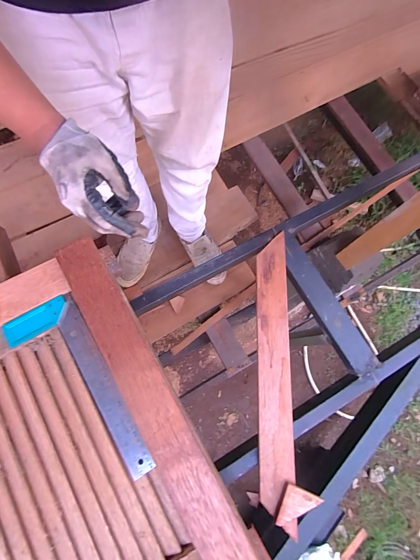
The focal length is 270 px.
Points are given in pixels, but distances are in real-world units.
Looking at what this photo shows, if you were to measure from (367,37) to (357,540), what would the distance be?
2424 millimetres

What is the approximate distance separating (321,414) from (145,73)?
0.678 metres

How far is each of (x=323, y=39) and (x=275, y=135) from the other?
0.870 meters

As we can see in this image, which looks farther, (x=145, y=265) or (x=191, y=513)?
(x=145, y=265)

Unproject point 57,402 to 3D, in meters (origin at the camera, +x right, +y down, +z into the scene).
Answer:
(-0.239, 0.193, 0.425)

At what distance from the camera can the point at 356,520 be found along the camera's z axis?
4.436 ft

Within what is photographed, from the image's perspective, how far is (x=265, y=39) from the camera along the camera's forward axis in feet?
4.659

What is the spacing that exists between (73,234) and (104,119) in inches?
25.72

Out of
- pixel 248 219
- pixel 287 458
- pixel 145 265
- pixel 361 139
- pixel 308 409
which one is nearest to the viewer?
pixel 287 458

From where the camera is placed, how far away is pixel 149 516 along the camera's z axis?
1.276ft

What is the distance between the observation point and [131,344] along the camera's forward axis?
0.422 metres

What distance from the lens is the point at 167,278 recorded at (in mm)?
1008

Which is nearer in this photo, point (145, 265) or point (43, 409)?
point (43, 409)

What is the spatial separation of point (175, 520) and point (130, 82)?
0.664 m

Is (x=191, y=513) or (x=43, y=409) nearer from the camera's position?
(x=191, y=513)

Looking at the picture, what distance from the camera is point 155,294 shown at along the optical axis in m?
0.581

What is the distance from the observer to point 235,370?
3.119ft

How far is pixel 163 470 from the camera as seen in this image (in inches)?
14.82

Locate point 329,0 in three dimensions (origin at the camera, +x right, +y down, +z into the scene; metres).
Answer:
(0.594, -1.385, 1.344)

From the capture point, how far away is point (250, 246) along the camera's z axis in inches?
24.62

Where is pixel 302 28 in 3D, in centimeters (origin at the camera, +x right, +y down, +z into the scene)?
(47.3, -128.4, 138.7)

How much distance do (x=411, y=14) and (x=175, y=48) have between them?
6.144 ft

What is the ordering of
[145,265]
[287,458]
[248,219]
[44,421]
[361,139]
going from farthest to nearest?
[361,139], [248,219], [145,265], [287,458], [44,421]
